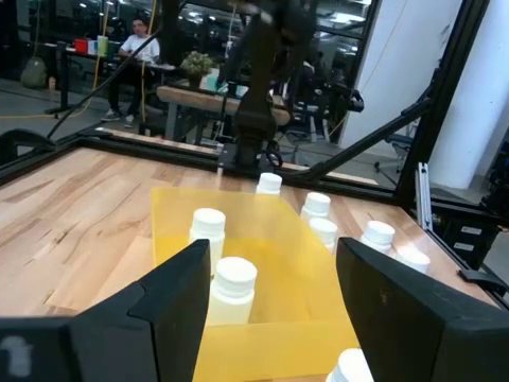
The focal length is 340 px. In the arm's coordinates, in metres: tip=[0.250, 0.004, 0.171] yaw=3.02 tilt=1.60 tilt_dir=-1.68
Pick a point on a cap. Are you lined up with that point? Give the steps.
Cap: at (379, 232)
Going straight down, the gripper lands: below the image
Offset right in the image ~ 0.182 m
Offset up in the image ~ 0.310 m
Image right, in the arm's axes = (cos(yaw), sin(yaw)) = (cos(3.02), sin(3.02)) = (-0.993, 0.121)
Image up, in the arm's axes = (-sin(yaw), cos(yaw)) = (-0.121, -0.993)
Move = offset right * image right + offset up * image up = 0.182 * (-0.993, 0.121) + 0.310 * (-0.121, -0.993) = (-0.218, -0.286) m
Target = tip + move = (0.250, 0.004) + (-0.218, -0.286) = (0.032, -0.282) m
Distance to move = sqrt((-0.218)**2 + (-0.286)**2) = 0.360 m
Lined up (within 0.02 m)? 0.360 >= 0.02, so no
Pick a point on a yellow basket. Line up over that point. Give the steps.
Yellow basket: at (294, 337)
Going straight down, the gripper lands: below the image
Offset right in the image ~ 0.050 m
Offset up in the image ~ 0.118 m
Image right, in the arm's axes = (cos(yaw), sin(yaw)) = (cos(3.02), sin(3.02)) = (-0.993, 0.121)
Image up, in the arm's axes = (-sin(yaw), cos(yaw)) = (-0.121, -0.993)
Move = offset right * image right + offset up * image up = 0.050 * (-0.993, 0.121) + 0.118 * (-0.121, -0.993) = (-0.064, -0.111) m
Target = tip + move = (0.250, 0.004) + (-0.064, -0.111) = (0.186, -0.107) m
Distance to move = sqrt((-0.064)**2 + (-0.111)**2) = 0.128 m
Lined up already (within 0.02 m)? 0.128 >= 0.02, so no
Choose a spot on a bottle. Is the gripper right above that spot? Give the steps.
Bottle: at (233, 284)
Going straight down, the gripper lands: below the image
Offset right in the image ~ -0.002 m
Offset up in the image ~ 0.147 m
Image right, in the arm's axes = (cos(yaw), sin(yaw)) = (cos(3.02), sin(3.02)) = (-0.993, 0.121)
Image up, in the arm's axes = (-sin(yaw), cos(yaw)) = (-0.121, -0.993)
Move = offset right * image right + offset up * image up = -0.002 * (-0.993, 0.121) + 0.147 * (-0.121, -0.993) = (-0.016, -0.146) m
Target = tip + move = (0.250, 0.004) + (-0.016, -0.146) = (0.234, -0.142) m
Distance to move = sqrt((-0.016)**2 + (-0.146)**2) = 0.147 m
Lined up (within 0.02 m)? 0.147 >= 0.02, so no
